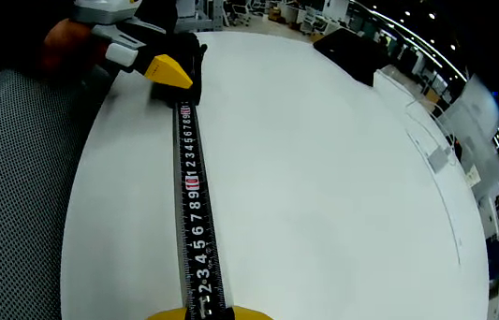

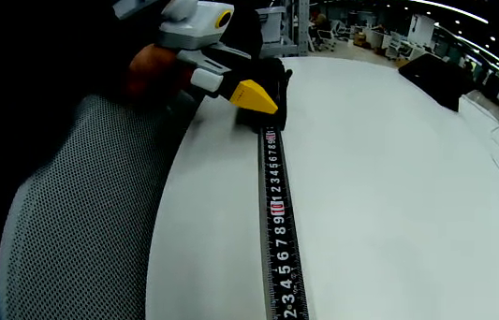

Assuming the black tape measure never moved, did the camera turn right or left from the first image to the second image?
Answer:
left
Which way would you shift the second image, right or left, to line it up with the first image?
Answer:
left
